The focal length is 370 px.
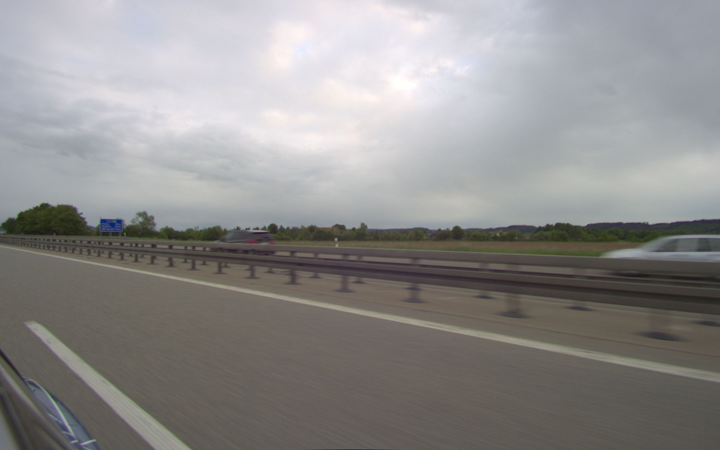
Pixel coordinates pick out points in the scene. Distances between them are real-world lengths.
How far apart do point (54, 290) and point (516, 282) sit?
34.8 ft

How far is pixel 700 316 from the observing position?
267 inches

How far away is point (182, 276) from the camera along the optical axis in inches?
471

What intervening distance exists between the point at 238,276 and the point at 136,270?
4506mm

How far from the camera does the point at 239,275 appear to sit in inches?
480

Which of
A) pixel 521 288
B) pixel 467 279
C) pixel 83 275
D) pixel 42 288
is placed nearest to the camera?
pixel 521 288

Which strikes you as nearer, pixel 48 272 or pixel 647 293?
pixel 647 293

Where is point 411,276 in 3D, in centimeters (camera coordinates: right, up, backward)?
(113, -100, -737)

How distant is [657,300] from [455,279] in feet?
9.37

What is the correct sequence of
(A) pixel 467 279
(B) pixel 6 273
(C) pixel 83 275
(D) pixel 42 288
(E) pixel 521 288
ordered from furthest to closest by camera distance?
(B) pixel 6 273 > (C) pixel 83 275 > (D) pixel 42 288 > (A) pixel 467 279 > (E) pixel 521 288

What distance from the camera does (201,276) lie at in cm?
1186

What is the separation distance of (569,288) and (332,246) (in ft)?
17.3

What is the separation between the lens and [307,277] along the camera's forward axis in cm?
1272

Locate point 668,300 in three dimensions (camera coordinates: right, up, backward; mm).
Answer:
(4025, -954, -4803)

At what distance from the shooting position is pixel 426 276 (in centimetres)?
721

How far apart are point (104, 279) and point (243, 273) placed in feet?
14.3

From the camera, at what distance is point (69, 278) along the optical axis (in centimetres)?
1172

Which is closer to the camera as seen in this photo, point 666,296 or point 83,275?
point 666,296

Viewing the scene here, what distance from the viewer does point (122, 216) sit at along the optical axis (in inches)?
3080

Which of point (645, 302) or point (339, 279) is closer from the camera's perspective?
point (645, 302)

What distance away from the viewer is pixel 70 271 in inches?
544

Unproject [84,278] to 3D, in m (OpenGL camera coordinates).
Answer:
(-8.42, -1.65, -11.69)

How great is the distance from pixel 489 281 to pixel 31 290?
10.7 meters
